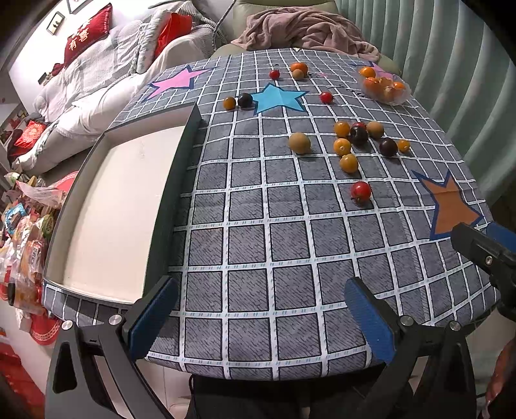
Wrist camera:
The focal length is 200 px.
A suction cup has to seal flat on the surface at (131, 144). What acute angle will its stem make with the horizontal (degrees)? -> 87°
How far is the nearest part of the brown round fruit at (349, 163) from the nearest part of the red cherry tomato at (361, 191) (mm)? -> 24 millimetres
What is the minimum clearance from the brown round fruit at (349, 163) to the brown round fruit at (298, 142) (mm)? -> 39 millimetres
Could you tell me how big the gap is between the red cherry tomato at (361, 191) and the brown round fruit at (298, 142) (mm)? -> 71 millimetres
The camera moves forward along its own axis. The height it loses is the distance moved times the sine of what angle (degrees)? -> 59°
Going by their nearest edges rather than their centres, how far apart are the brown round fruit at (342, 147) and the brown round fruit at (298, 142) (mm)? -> 30 millimetres
